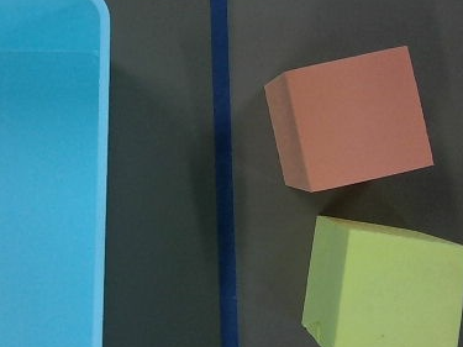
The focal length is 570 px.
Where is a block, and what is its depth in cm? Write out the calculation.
Pixel: (387, 285)
Edges: (307, 285), (461, 308)
Size in the image = sqrt((461 - 307)^2 + (308 - 285)^2) = 156 px
Actual size: about 8.0 cm
Distance = focal length * actual size / size in the image = 570 * 8.0 / 156 = 29.2 cm
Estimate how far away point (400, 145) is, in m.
0.28
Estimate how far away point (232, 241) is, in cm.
33.8
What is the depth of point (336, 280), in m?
0.29
